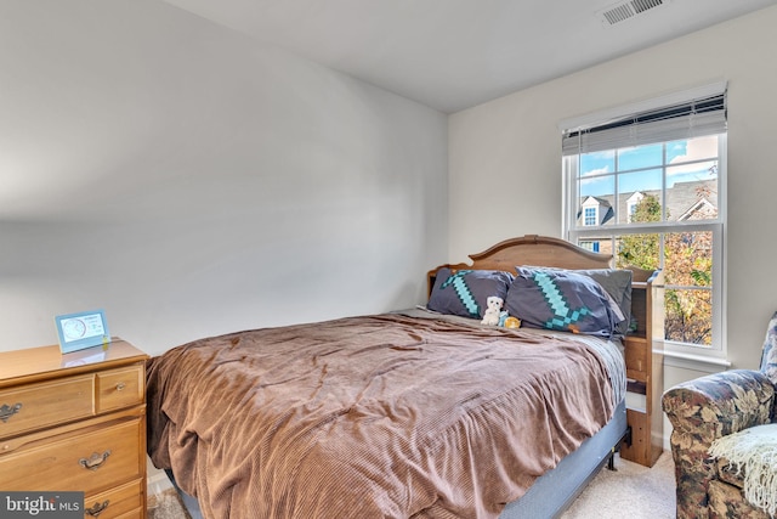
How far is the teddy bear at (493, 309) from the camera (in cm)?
240.4
